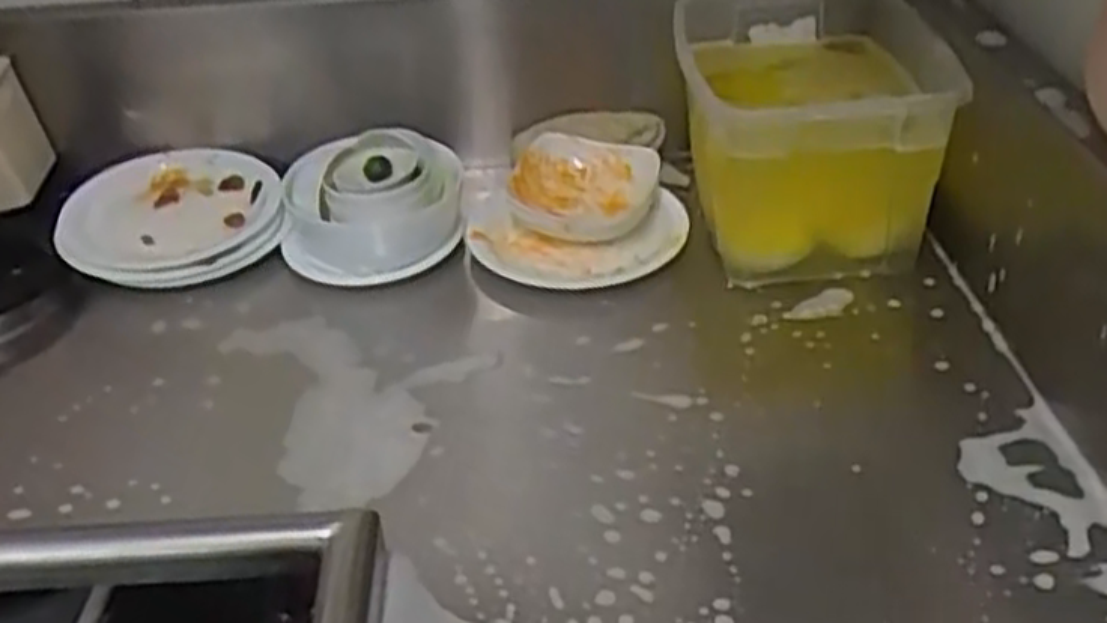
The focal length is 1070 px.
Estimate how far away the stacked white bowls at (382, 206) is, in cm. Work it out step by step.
Opposite edges: (283, 202), (461, 202)
Real span: about 19.1 cm
Span in pixels = 461 - 283 = 178 px
Distance = focal length * real span / span in pixels = 1070 * 19.1 / 178 = 114.8 cm
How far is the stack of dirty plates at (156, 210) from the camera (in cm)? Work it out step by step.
Opposite edges: (53, 236), (283, 202)
Real span: about 26.1 cm
Span in pixels = sqrt((283 - 53)^2 + (236 - 202)^2) = 232 px
Distance = focal length * real span / span in pixels = 1070 * 26.1 / 232 = 120.4 cm
